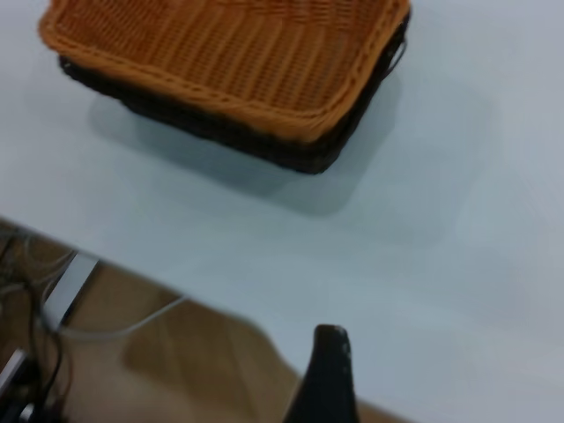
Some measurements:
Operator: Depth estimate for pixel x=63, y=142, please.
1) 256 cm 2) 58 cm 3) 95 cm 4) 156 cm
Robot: 2
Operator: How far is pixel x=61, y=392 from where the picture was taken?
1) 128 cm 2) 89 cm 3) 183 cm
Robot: 1
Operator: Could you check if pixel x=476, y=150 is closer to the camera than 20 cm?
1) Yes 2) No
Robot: 2
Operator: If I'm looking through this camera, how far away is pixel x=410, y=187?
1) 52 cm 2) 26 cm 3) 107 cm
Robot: 1
